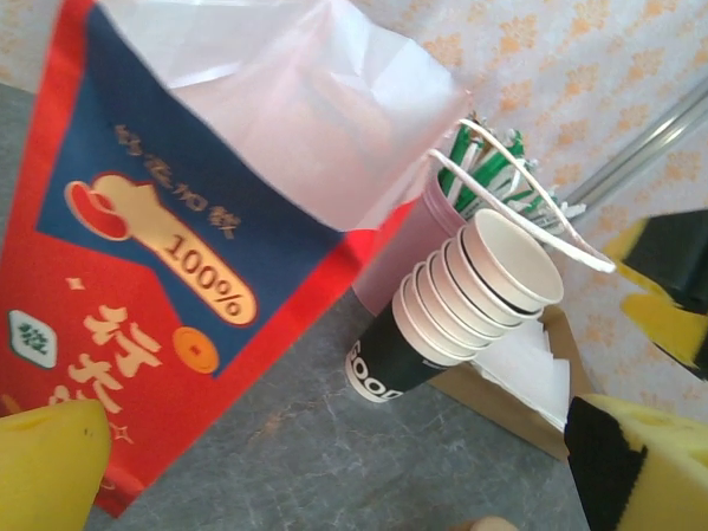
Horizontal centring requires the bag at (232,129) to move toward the right.
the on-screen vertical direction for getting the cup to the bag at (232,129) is up
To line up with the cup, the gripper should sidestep right.
